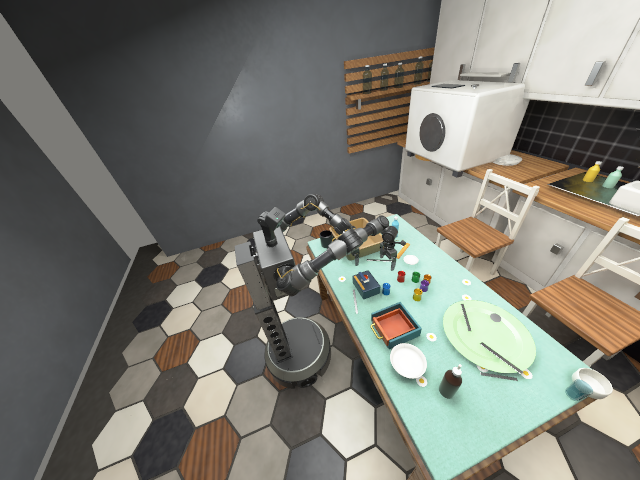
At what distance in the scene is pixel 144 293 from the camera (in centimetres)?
300.6

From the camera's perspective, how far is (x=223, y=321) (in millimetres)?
2539

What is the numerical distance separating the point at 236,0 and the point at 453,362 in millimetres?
3532

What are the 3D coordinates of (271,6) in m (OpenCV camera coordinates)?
(-0.498, -2.399, 2.446)

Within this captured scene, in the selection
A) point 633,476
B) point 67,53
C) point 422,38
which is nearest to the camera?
point 633,476

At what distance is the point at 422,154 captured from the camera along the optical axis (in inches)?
117.14

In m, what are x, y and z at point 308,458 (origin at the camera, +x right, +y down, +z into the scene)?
(-0.077, 1.466, 1.598)

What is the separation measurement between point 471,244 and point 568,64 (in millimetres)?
1604

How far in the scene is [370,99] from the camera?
325.0 centimetres

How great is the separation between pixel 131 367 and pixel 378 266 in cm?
248.0

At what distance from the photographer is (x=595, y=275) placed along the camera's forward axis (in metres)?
1.893

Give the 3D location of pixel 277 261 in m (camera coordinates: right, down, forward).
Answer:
(-0.221, 0.112, 1.239)

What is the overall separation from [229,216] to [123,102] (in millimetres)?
1669

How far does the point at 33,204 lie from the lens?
2.319 metres

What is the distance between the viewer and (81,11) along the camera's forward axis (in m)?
2.059

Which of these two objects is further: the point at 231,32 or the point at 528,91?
the point at 231,32

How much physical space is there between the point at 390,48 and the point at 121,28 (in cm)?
289.4

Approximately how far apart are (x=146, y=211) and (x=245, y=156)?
4.851 feet

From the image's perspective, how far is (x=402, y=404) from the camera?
1133 mm

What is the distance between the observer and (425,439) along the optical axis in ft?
3.363

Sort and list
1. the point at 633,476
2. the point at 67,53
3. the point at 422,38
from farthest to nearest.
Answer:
the point at 422,38 > the point at 67,53 > the point at 633,476

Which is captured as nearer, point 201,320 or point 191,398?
point 191,398

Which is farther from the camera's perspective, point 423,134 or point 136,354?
point 423,134
